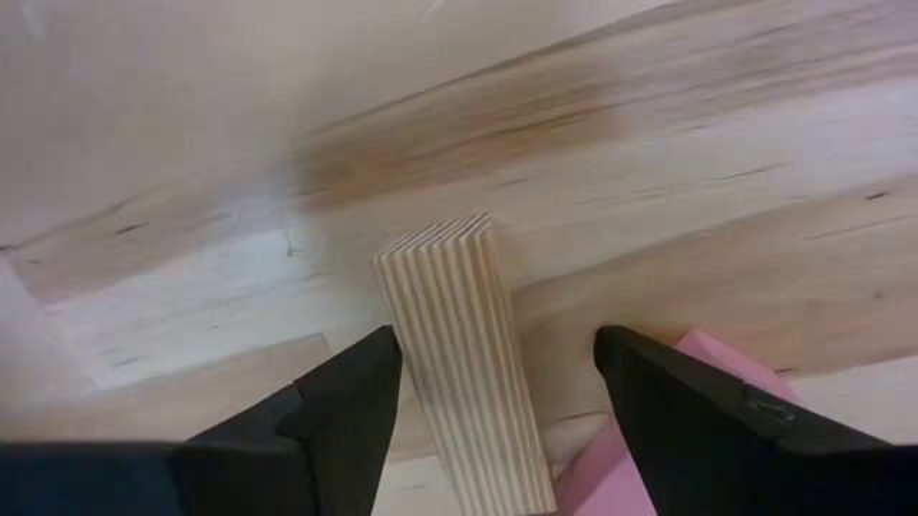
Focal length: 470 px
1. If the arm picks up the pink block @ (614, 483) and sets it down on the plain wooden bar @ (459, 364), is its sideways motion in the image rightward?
no
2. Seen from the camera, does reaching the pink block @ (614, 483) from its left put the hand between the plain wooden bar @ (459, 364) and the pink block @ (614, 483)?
yes
